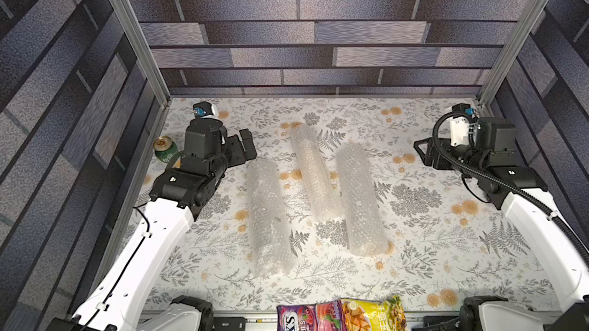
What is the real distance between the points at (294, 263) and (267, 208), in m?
0.157
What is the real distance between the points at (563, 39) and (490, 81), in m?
0.307
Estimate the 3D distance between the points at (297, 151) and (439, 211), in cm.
44.4
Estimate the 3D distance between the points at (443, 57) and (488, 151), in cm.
63.4
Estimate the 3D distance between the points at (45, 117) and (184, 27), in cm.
48.4
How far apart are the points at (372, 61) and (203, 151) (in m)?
0.762
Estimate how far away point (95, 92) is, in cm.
87.5
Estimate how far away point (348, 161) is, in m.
0.978
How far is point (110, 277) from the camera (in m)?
0.430
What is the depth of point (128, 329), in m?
0.408
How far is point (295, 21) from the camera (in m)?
1.047
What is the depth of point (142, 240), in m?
0.464
